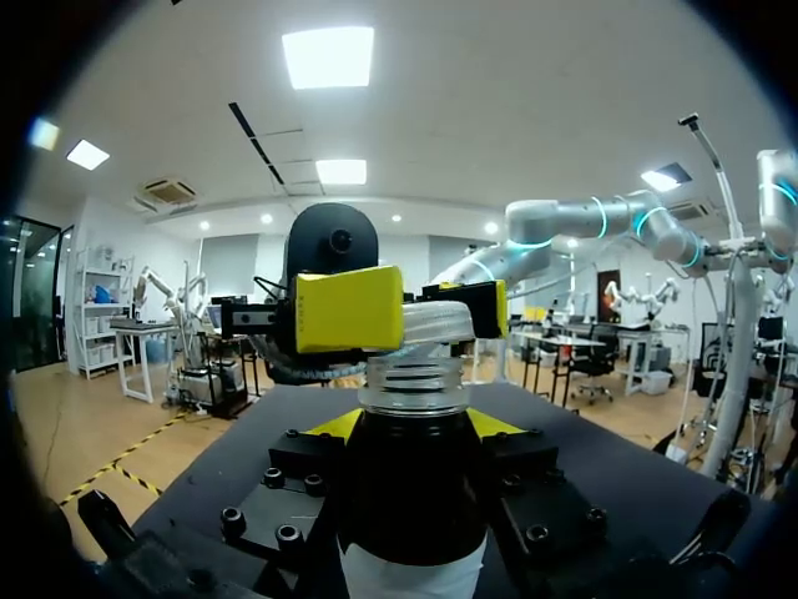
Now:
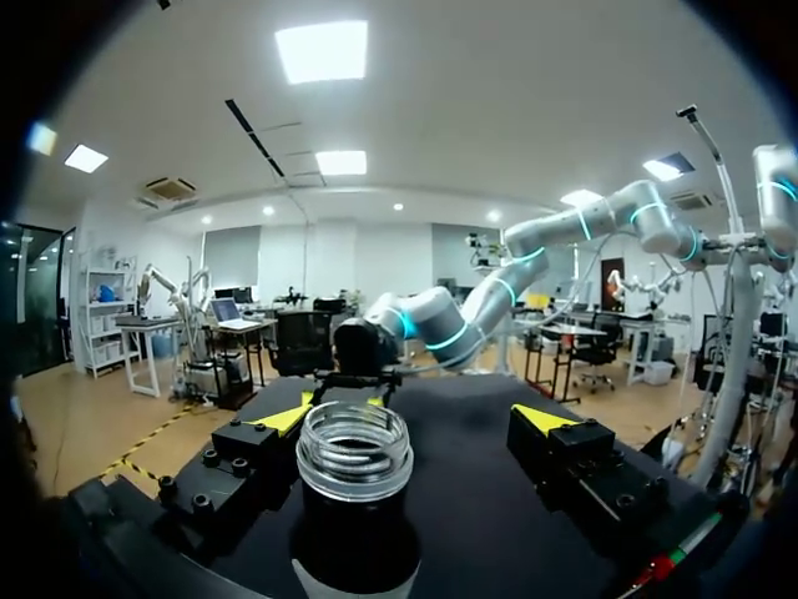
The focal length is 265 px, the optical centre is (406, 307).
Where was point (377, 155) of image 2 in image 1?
[377, 164]
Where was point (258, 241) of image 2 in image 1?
[256, 249]
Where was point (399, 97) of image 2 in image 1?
[402, 106]
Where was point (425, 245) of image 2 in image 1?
[422, 257]
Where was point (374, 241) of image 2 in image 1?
hidden
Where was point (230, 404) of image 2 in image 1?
[224, 413]
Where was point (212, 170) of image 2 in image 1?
[212, 174]
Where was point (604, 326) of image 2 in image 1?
[601, 337]
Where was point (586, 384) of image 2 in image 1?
[584, 396]
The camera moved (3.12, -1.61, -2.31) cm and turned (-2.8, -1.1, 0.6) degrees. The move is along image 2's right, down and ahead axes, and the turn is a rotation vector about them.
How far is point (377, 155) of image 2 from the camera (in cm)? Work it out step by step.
In image 1: (377, 164)
Lens distortion: too large to triangulate
Estimated depth ≈ 233.0 cm
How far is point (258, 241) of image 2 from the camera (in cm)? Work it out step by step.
In image 1: (256, 249)
Lens distortion: too large to triangulate
Estimated depth ≈ 395.7 cm
